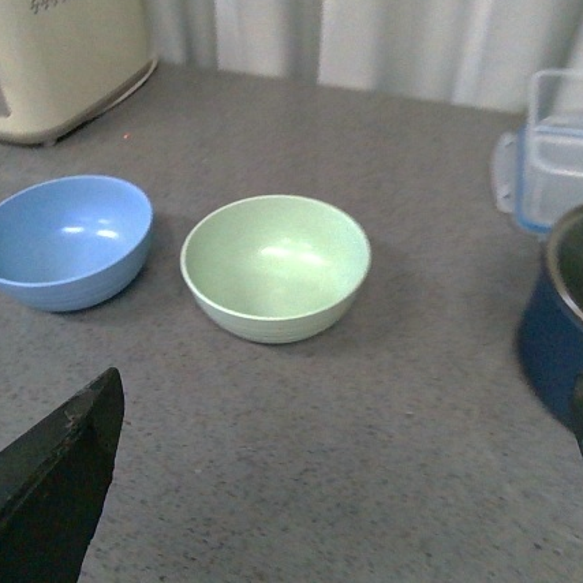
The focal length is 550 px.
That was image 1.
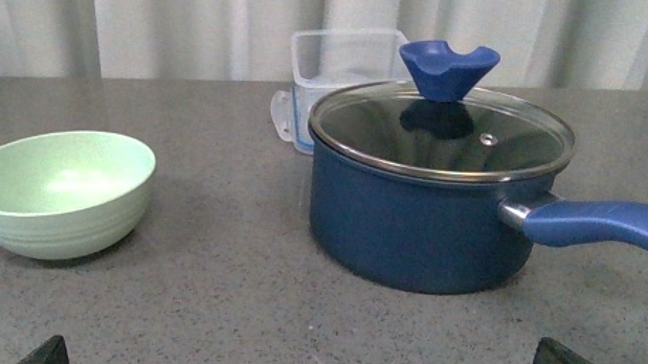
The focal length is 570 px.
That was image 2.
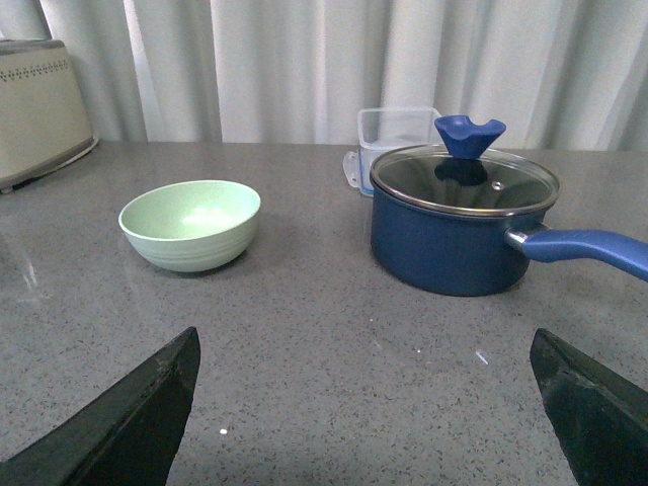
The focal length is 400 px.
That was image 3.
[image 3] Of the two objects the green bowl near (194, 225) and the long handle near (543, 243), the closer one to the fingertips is the long handle.
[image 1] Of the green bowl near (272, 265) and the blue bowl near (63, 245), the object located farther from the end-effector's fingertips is the blue bowl.
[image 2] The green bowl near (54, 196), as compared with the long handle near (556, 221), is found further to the left in the image.
